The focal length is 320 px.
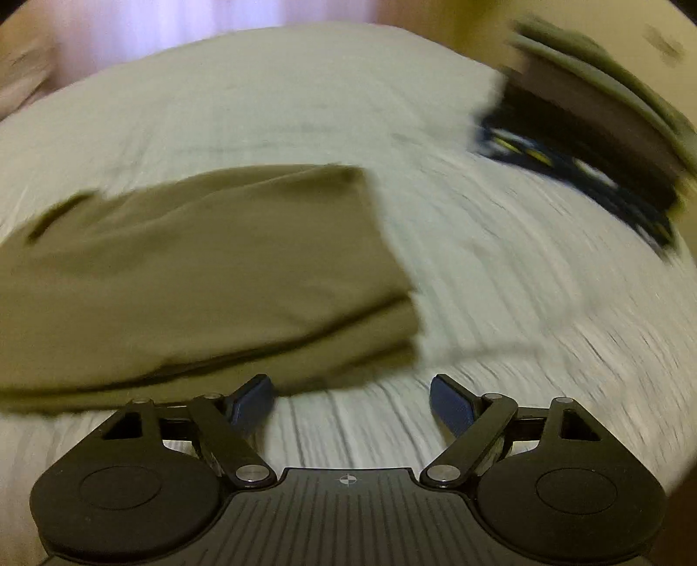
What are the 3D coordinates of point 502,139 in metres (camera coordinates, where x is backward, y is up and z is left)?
(-0.326, 0.196, -0.180)

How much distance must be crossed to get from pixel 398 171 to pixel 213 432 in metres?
0.295

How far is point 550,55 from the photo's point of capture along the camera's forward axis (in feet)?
0.725

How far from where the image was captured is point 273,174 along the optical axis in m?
0.215

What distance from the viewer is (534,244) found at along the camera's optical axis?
0.237m

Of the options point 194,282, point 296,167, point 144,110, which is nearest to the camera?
point 194,282

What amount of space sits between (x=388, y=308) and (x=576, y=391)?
13.1cm

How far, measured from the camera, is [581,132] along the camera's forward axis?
0.266 metres

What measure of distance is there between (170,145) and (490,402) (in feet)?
1.415

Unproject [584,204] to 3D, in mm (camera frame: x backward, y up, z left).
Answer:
(-282, 108, -258)

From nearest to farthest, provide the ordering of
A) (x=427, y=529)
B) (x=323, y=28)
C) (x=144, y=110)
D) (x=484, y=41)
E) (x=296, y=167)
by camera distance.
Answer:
1. (x=427, y=529)
2. (x=296, y=167)
3. (x=144, y=110)
4. (x=323, y=28)
5. (x=484, y=41)

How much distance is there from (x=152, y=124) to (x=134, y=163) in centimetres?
13.1

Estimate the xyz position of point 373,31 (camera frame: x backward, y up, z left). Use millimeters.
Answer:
(-875, 982, -79)

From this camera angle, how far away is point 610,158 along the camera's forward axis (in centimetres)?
25.9

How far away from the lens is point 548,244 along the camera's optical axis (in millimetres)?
238

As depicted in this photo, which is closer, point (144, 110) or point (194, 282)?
point (194, 282)

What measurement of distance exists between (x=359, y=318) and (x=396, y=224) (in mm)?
113

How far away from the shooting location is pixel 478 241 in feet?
0.779

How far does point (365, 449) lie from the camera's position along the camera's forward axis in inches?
5.26

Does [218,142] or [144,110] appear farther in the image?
[144,110]

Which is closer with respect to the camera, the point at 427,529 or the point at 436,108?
the point at 427,529

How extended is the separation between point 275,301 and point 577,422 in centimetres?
14.3

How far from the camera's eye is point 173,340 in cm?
15.0
